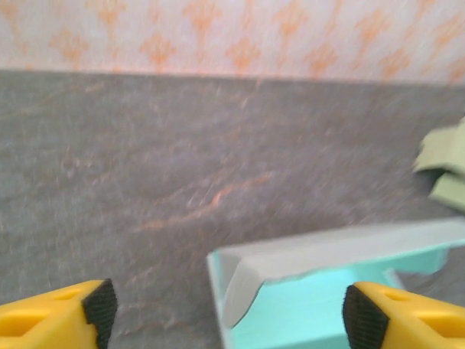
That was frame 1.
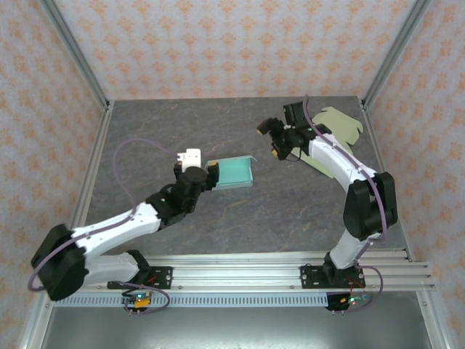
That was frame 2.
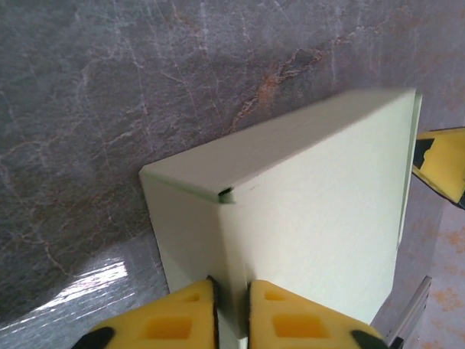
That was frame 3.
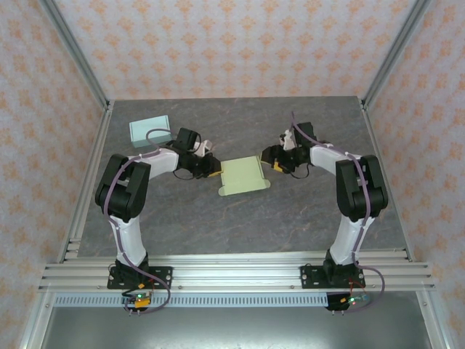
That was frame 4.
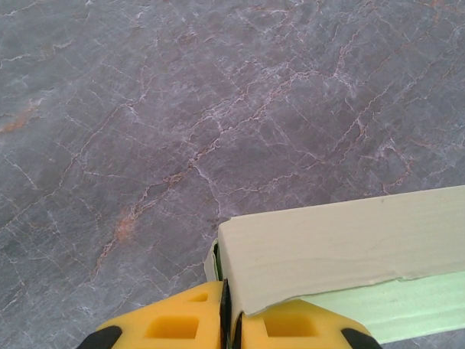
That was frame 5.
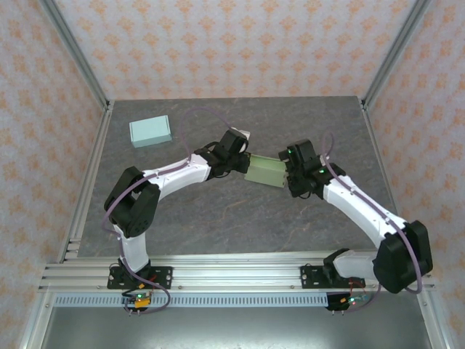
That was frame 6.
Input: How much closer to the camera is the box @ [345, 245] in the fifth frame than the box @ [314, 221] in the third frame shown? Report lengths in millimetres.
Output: 24 mm
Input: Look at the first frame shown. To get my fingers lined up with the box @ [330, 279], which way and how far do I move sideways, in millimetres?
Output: right by 99 mm
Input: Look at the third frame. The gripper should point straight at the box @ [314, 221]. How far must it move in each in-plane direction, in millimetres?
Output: right by 30 mm; up by 13 mm
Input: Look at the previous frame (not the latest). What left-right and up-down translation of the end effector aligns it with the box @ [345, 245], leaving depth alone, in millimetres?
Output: right by 32 mm; up by 20 mm
